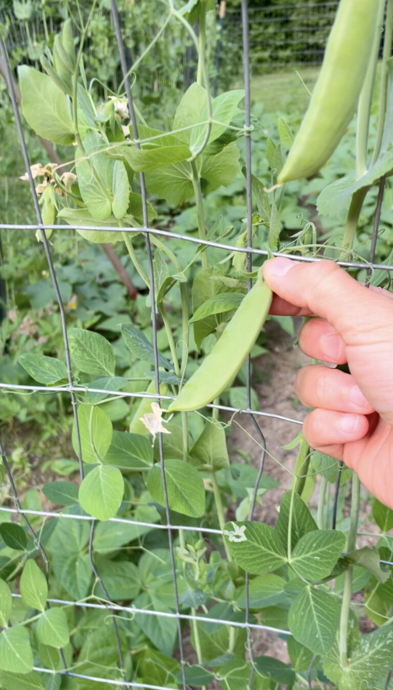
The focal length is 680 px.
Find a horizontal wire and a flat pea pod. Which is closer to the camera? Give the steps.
Horizontal wire: pixel (168, 615), depth ≈ 46.0 cm
Flat pea pod: pixel (227, 351), depth ≈ 32.6 cm
Depths: 32.6 < 46.0
Answer: flat pea pod
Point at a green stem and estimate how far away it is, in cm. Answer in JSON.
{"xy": [349, 573], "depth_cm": 39.9}
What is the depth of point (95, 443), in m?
0.412
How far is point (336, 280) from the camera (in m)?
0.315
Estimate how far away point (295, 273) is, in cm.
32.1
